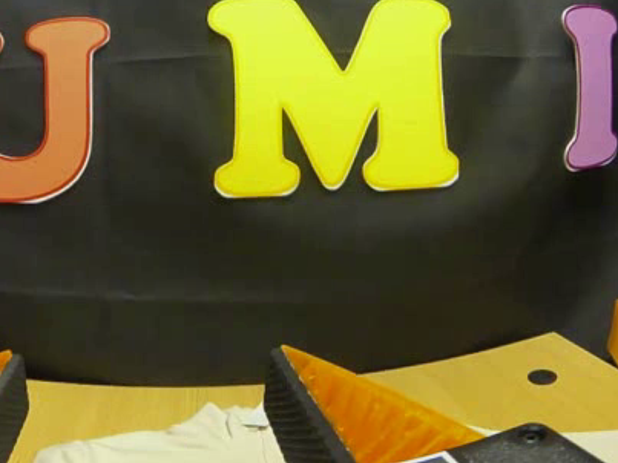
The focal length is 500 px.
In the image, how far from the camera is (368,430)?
111mm

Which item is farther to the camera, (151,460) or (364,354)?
(364,354)

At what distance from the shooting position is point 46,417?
1.836 ft

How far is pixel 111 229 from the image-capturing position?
608 mm

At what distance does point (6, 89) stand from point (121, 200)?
0.24 m

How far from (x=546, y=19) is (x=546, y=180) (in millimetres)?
280

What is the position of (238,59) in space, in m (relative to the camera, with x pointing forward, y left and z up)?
(0.587, 0.083, 0.249)

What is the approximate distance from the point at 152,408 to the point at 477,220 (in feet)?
1.80

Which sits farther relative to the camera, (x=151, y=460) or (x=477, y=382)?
(x=477, y=382)

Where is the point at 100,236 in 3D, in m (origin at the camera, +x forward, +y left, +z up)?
(0.607, 0.273, -0.013)

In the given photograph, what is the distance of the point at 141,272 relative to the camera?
627 mm

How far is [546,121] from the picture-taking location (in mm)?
681

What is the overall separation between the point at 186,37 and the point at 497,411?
0.72m

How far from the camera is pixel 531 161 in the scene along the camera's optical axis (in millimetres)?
690

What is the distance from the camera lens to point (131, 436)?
0.55 meters

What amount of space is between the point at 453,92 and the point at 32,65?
1.935 ft

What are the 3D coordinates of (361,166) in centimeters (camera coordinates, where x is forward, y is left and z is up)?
(65.0, -7.2, 9.5)

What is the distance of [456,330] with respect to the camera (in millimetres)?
758

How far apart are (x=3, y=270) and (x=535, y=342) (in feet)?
2.87

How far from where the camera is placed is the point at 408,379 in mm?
723
